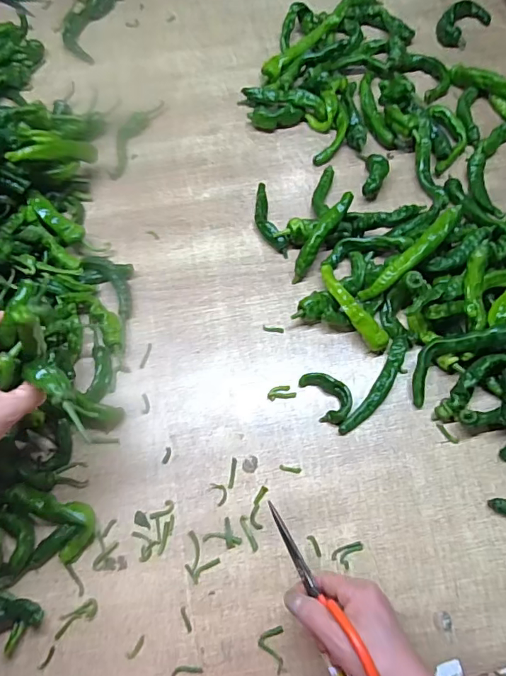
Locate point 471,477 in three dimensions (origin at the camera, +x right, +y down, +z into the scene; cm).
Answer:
(24.5, 15.7, 54.4)

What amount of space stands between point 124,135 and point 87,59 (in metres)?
0.186

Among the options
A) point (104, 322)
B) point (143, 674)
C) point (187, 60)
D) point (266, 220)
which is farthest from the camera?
point (187, 60)

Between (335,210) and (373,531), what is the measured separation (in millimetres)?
388

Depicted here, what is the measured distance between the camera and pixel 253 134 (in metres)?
0.742

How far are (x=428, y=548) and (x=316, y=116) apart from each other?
601 mm

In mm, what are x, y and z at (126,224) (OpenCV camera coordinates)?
(-177, -158, 684)

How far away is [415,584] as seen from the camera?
0.505m

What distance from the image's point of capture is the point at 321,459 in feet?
1.810

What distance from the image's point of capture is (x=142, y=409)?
57.5 centimetres

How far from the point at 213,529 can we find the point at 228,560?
1.35 inches

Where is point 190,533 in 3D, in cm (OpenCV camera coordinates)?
(-6.7, 21.0, 52.3)

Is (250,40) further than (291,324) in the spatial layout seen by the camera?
Yes

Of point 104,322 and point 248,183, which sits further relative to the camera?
point 248,183

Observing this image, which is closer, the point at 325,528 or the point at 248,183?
the point at 325,528

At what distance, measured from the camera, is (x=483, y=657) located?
47.8 centimetres

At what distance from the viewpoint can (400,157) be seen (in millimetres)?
722

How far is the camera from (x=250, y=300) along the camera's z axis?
633mm

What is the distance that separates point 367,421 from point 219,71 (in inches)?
23.55

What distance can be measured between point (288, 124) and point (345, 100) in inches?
3.90

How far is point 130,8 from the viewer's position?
859 millimetres

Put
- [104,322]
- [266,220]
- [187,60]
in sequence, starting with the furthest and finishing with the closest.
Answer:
[187,60], [266,220], [104,322]

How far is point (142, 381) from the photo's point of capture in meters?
0.590
